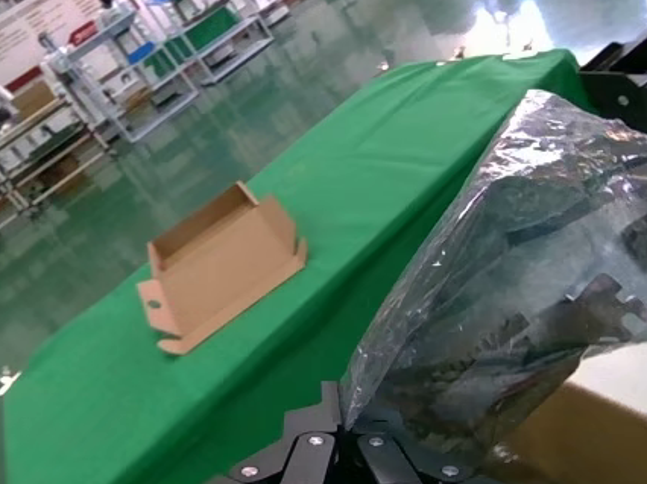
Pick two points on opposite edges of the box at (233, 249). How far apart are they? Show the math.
Physical span: about 29.5 cm
Endpoints: (146, 313), (285, 212)
Span in the image = sqrt((285 - 146)^2 + (313 - 212)^2) = 172 px
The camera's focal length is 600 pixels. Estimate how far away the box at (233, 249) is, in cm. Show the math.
Depth = focal length * physical span / span in the image = 600 * 29.5 / 172 = 102.9 cm
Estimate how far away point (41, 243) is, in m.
5.388
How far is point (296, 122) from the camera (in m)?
4.392
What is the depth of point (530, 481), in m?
0.438
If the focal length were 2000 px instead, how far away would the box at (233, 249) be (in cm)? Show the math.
Depth = focal length * physical span / span in the image = 2000 * 29.5 / 172 = 343.0 cm
